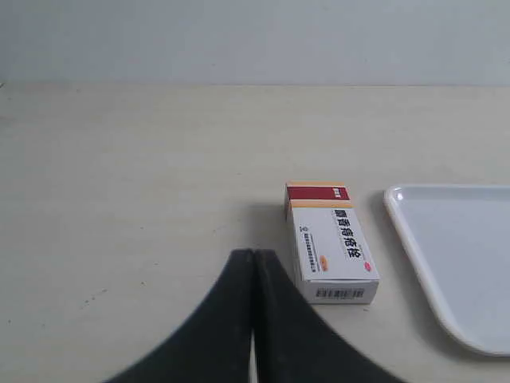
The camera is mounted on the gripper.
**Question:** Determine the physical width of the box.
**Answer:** Close to 2.4 inches.

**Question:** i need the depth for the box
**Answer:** The box sits about 13.0 inches away.

